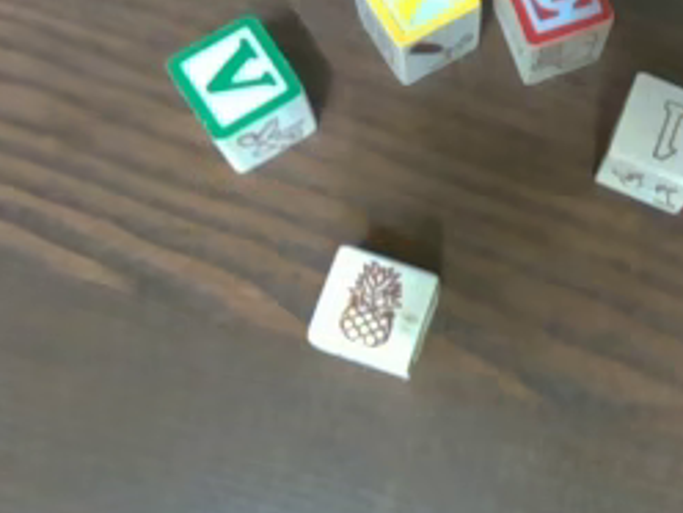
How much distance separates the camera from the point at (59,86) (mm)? 320 mm.
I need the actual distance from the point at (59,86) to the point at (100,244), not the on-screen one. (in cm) 5.4 cm.
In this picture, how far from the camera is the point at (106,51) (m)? 0.321 m.
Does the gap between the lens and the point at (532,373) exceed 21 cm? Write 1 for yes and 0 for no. 1
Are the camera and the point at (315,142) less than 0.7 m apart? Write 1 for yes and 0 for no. 1
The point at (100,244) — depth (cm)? 30.7 cm.
